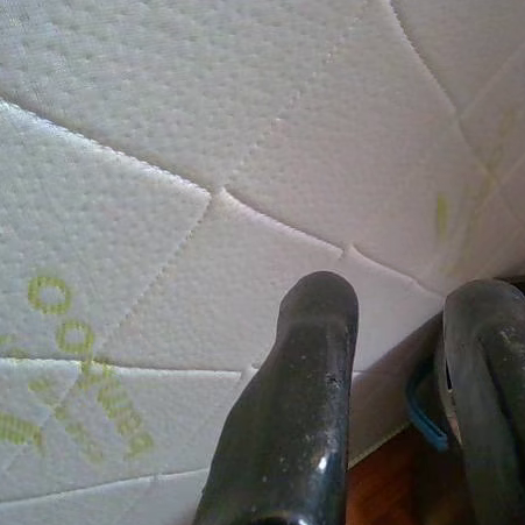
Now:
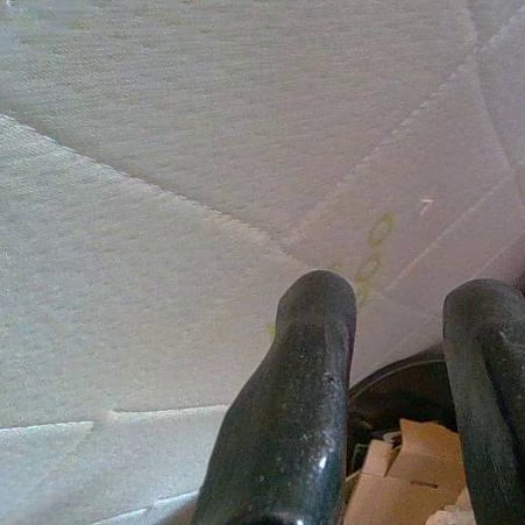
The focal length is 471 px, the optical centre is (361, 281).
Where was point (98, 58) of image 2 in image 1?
out of view
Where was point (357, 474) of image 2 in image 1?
hidden
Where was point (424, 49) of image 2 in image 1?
out of view
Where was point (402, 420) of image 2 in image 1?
hidden
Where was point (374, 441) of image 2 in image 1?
hidden
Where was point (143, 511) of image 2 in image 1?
hidden
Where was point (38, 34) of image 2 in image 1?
out of view
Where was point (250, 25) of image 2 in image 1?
out of view
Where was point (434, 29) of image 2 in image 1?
out of view
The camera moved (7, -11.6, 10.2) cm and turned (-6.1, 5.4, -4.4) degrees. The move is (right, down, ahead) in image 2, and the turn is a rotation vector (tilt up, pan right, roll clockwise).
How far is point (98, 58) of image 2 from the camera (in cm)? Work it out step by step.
Same point in image 1: out of view, so can't triangulate
Depth by eye ≈ 10.2 cm
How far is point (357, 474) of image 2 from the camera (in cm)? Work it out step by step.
Same point in image 1: hidden, so can't triangulate
Depth by eye ≈ 40.9 cm
